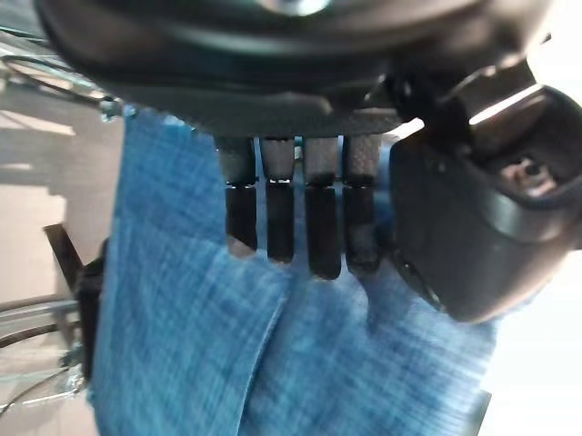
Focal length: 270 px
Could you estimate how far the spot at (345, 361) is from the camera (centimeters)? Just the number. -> 15.2
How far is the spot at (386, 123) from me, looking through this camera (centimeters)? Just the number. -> 7.8
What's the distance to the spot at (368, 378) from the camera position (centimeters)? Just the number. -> 14.5
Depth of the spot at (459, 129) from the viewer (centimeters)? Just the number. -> 5.1
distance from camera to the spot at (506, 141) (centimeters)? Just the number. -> 5.1
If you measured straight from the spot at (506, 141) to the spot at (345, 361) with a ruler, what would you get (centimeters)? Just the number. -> 13.6
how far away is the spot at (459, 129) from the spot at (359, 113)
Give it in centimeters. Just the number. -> 2.4
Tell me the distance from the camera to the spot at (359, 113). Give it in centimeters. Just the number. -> 6.7
